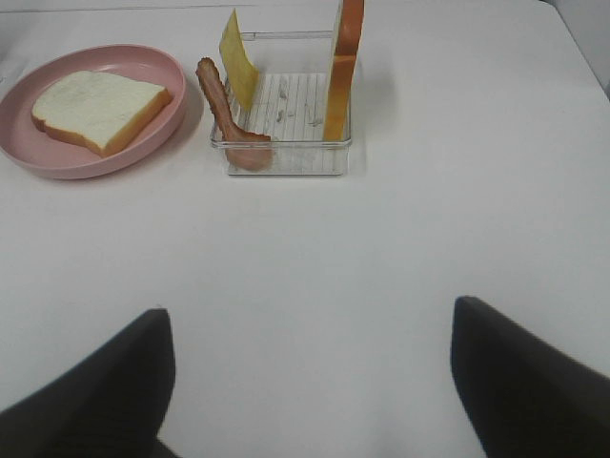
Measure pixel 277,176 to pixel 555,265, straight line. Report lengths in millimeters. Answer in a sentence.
The estimated distance from pixel 555,265 to pixel 277,176 is 257 millimeters.
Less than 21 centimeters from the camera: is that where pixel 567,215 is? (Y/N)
N
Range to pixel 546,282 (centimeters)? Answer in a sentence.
Pixel 546,282 lies at roughly 38.1 centimeters from the camera.
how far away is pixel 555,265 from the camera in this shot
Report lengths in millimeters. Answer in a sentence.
In this image, the depth of pixel 555,265 is roughly 391 millimeters.
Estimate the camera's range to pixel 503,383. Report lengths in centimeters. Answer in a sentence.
The camera sees pixel 503,383 at a depth of 9.4 centimeters.
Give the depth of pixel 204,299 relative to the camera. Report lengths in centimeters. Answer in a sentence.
Looking through the camera, pixel 204,299 is about 38.9 centimeters away.
